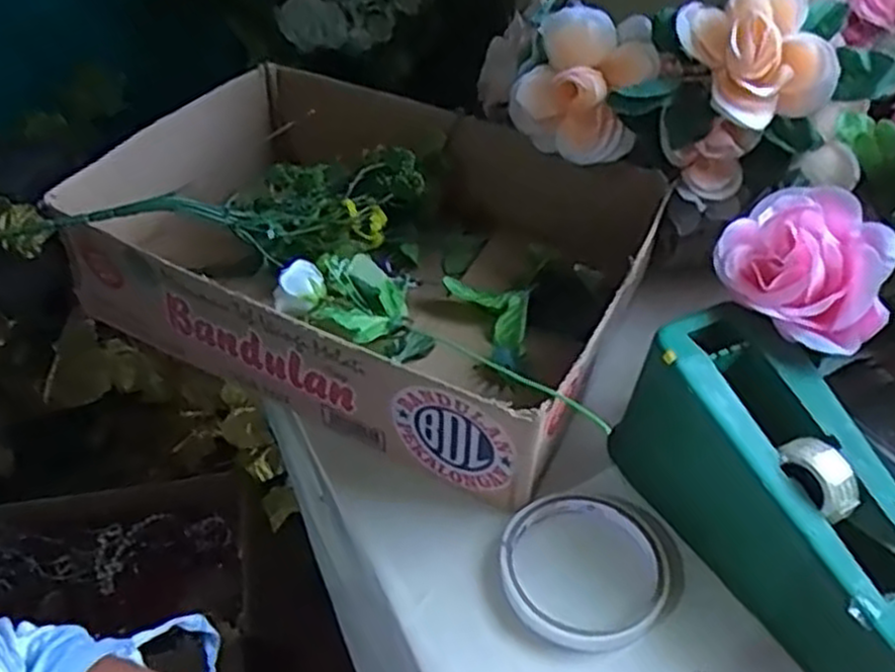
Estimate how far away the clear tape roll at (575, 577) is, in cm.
40.7
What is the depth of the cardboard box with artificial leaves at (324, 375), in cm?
55.2
